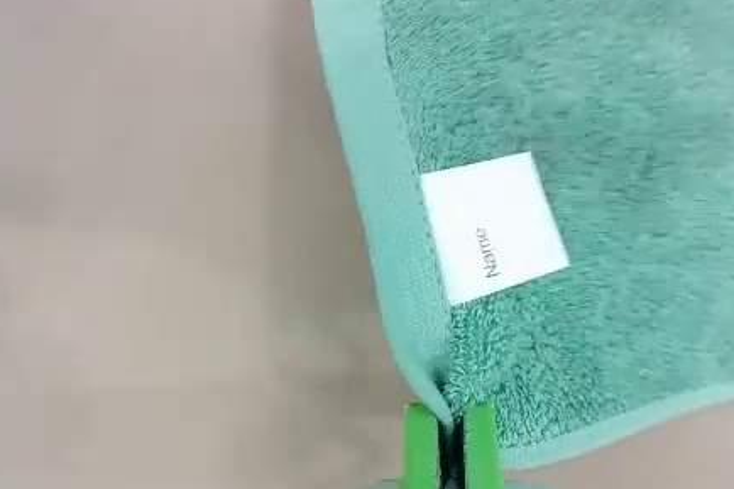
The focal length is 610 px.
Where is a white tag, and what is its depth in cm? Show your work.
Pixel: (494, 227)
Endpoints: (480, 162), (509, 286)
Size in the image = √((509 - 480)² + (286 - 162)²) = 127 px
Actual size ≈ 3.8 cm
Distance from the camera = focal length × actual size / size in the image = 610 × 3.8 / 127 = 18.3 cm
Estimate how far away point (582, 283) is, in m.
0.19
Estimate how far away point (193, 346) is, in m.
0.19
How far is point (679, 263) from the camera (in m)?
0.19
